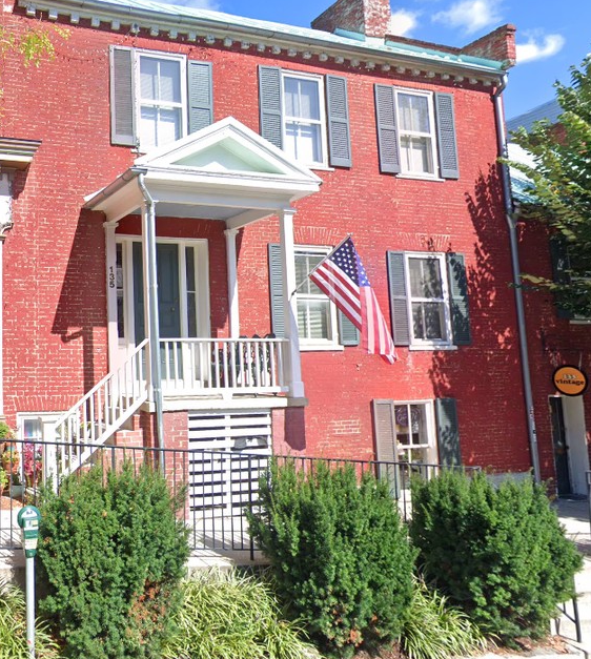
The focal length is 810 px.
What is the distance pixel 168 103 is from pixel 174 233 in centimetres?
228

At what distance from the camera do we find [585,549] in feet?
35.8

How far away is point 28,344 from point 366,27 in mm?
10984

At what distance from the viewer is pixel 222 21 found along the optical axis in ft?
45.9

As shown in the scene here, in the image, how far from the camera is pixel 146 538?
693 centimetres

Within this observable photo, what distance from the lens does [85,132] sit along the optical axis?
13.0 meters

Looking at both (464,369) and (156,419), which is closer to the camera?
(156,419)

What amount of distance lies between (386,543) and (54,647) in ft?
10.3

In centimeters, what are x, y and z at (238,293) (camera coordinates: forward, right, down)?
(1377, -98, -61)

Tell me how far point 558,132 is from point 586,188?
679 centimetres

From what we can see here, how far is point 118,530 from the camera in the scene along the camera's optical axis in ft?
22.5

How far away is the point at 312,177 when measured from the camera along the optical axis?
12598mm

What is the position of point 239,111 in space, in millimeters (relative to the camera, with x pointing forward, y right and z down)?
(14265, -997, -3857)

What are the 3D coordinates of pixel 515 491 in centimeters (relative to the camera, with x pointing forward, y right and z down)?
(847, 228, 168)

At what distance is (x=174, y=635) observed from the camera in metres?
6.87

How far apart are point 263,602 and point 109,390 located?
5784 mm

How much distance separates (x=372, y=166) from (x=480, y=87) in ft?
11.3

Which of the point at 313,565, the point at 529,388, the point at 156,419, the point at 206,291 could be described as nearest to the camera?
the point at 313,565

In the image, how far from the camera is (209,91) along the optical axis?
45.8 feet

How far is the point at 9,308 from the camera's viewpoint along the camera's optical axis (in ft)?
39.6

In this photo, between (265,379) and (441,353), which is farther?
(441,353)

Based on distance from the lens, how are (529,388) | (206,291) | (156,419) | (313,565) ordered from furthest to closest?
1. (529,388)
2. (206,291)
3. (156,419)
4. (313,565)

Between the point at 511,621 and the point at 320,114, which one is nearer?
the point at 511,621
